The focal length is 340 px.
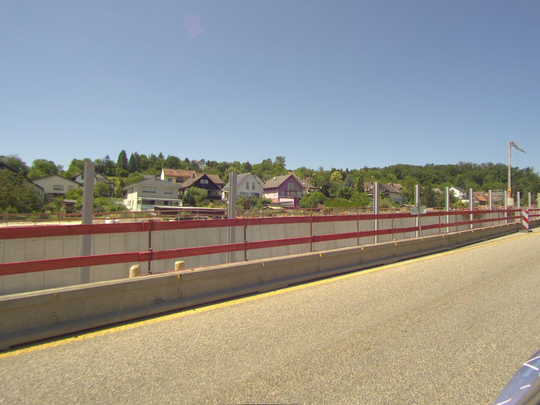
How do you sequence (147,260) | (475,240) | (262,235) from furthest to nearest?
(262,235) → (147,260) → (475,240)

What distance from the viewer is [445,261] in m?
8.54

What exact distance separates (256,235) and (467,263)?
33.0m

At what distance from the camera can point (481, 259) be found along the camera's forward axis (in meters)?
8.85

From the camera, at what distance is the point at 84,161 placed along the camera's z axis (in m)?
9.37

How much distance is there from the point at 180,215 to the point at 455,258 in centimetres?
2911

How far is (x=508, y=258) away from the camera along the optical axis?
9093 mm

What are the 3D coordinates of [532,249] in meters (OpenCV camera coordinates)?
(8.34, 1.44, 10.81)

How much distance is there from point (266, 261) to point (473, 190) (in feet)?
74.7

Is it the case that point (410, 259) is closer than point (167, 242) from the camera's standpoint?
Yes

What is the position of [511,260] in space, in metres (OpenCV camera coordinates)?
(6.26, 1.45, 8.80)

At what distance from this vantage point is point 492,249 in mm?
10889

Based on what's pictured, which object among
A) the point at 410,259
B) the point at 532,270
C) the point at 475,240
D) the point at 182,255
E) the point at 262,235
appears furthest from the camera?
the point at 262,235

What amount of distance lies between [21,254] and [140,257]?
9.18 m

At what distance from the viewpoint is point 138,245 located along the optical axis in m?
31.7

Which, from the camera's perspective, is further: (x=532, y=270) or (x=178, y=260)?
(x=178, y=260)

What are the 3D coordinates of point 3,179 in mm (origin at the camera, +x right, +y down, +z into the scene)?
(-39668, -3310, 49314)

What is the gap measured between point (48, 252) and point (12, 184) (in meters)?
44.2

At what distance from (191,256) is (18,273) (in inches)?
572

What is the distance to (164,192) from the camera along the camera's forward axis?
79.3 metres

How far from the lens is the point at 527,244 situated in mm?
12324

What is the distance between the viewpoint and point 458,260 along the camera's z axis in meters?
8.83

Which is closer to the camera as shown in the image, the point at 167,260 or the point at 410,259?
the point at 410,259
